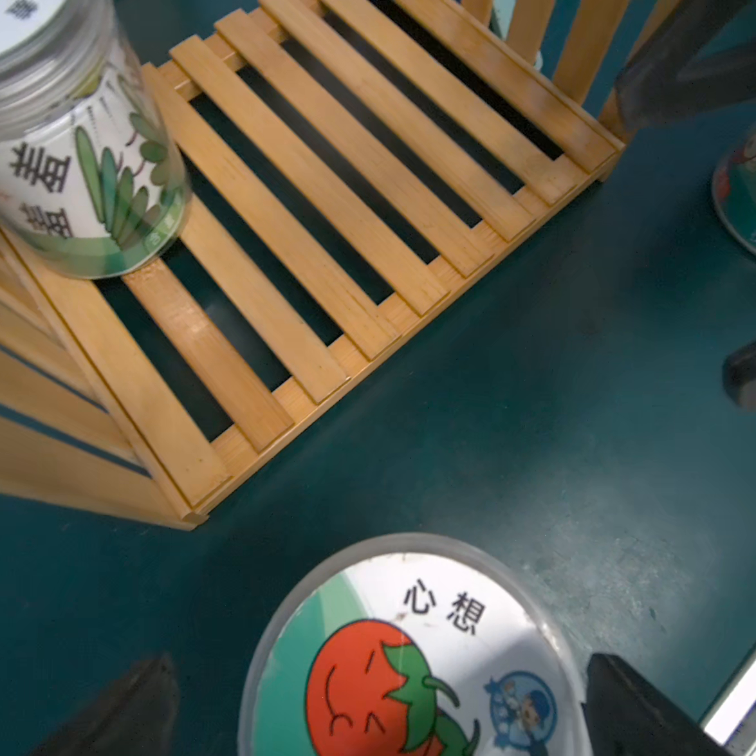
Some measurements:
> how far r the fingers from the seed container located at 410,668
0.3 inches
